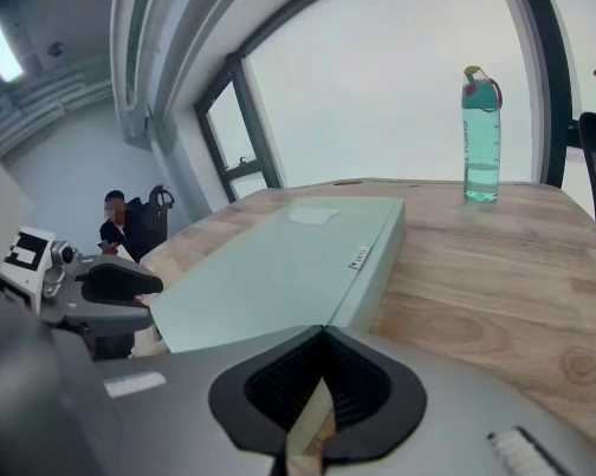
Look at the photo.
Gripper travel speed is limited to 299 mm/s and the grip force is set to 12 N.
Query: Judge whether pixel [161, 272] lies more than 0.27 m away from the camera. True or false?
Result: True.
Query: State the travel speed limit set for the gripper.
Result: The gripper's travel speed limit is 299 mm/s.
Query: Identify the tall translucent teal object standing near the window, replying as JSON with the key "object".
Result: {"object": "water bottle"}
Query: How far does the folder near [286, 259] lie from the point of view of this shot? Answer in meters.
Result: The depth of the folder near [286, 259] is 0.190 m.
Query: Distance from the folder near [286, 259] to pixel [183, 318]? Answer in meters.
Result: The actual distance between pixel [183, 318] and the folder near [286, 259] is close to 0.128 m.
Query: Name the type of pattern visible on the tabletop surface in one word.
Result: Woodgrain
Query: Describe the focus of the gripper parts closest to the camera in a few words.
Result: Slightly blurry and soft
